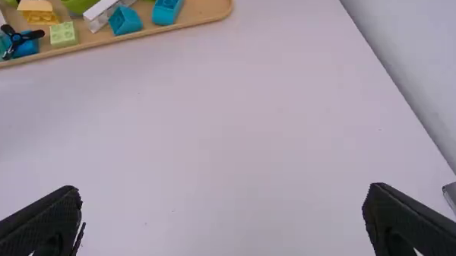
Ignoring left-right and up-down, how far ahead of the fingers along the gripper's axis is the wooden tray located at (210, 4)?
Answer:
16.3 inches.
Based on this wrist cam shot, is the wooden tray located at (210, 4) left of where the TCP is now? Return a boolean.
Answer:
True
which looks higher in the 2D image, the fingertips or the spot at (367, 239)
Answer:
The fingertips.
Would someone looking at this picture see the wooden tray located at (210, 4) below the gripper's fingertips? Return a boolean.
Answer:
False.
